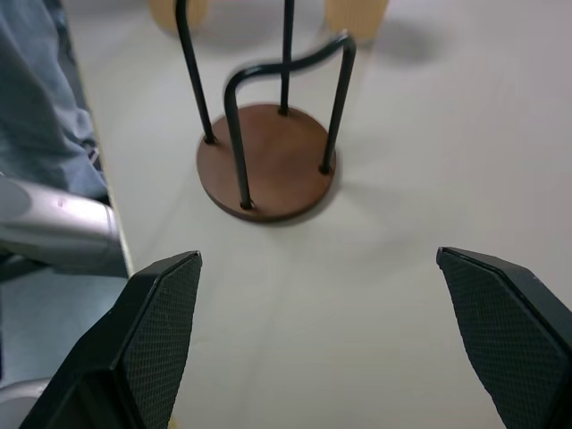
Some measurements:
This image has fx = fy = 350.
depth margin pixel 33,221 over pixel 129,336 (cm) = 31
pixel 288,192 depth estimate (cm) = 25
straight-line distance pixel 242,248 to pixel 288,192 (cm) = 5
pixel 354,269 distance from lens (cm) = 23
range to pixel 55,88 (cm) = 79
